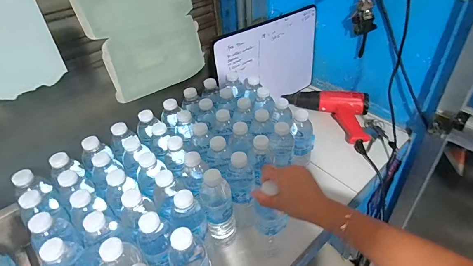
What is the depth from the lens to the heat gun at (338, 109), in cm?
92.0
